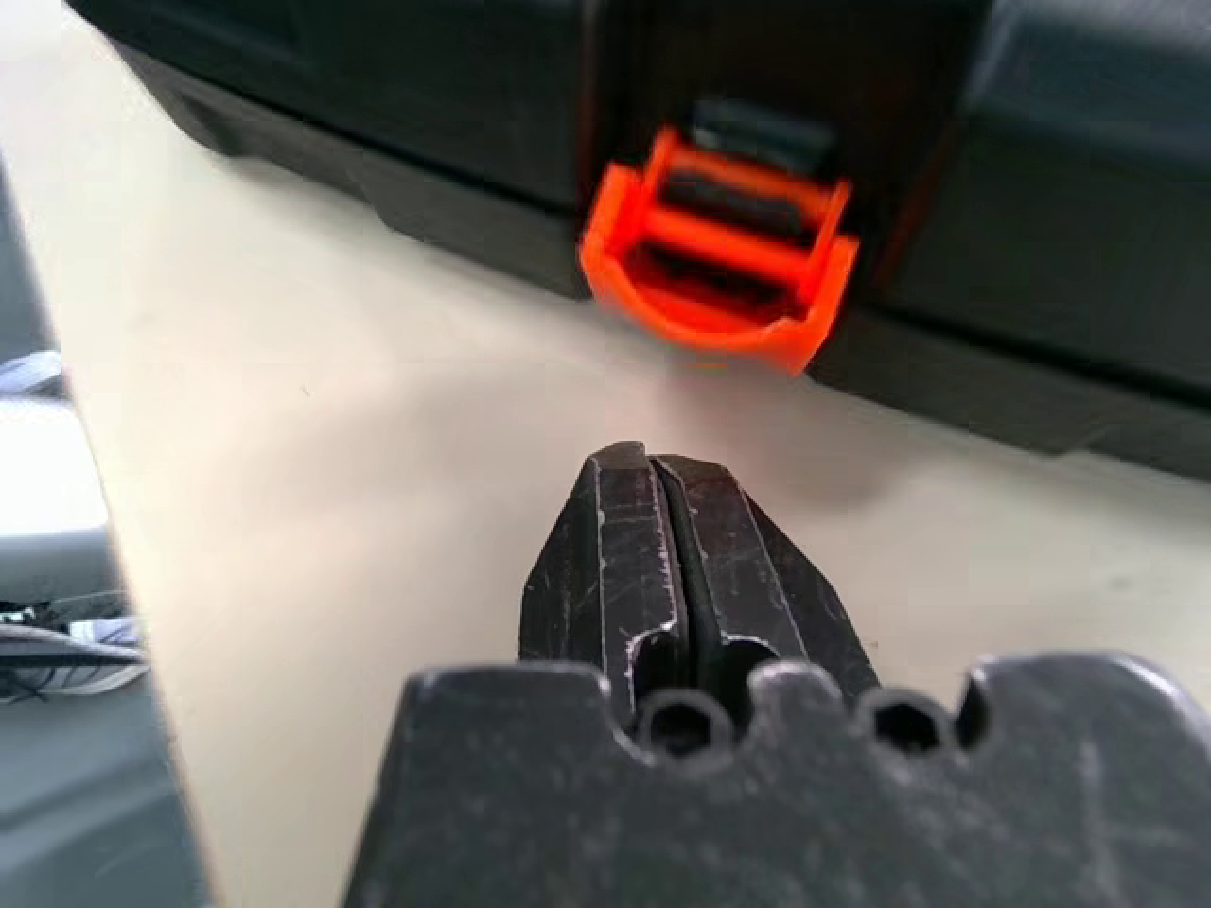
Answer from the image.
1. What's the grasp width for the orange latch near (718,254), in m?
0.030
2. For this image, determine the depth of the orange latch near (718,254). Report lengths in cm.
8.8
